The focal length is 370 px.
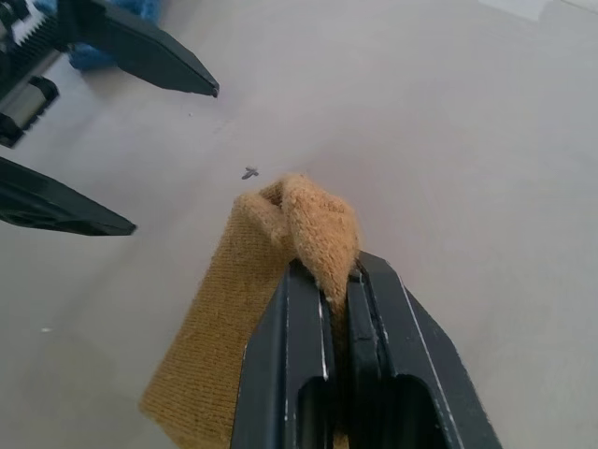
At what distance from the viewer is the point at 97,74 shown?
227 mm

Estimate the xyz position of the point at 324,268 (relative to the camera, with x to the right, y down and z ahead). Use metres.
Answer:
(0.006, 0.009, 0.072)

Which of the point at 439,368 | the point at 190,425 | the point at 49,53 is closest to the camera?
the point at 439,368

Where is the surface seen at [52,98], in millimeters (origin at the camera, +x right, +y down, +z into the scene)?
(-106, -55, 160)

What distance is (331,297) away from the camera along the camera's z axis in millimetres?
68

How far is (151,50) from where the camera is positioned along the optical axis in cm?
16.1

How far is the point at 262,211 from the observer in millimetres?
107

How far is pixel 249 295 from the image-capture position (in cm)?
10.4

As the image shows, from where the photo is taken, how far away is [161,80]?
0.574ft

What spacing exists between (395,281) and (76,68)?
0.809 feet

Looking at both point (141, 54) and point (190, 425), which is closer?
point (190, 425)

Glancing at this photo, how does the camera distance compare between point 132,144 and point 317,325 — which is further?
point 132,144

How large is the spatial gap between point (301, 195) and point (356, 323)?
0.036m

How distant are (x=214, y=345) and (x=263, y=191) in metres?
0.048

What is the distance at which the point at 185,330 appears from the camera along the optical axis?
0.111 m

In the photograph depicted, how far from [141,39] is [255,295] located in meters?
0.126

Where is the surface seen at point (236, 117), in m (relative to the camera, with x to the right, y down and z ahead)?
(-0.032, -0.060, 0.209)

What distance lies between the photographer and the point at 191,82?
170 mm

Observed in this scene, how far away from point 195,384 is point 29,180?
0.308 ft

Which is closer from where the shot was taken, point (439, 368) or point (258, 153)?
point (439, 368)

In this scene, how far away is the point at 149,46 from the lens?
0.159 meters

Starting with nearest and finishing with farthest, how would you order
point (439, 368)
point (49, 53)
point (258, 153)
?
point (439, 368)
point (49, 53)
point (258, 153)

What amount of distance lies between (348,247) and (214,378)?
0.164ft
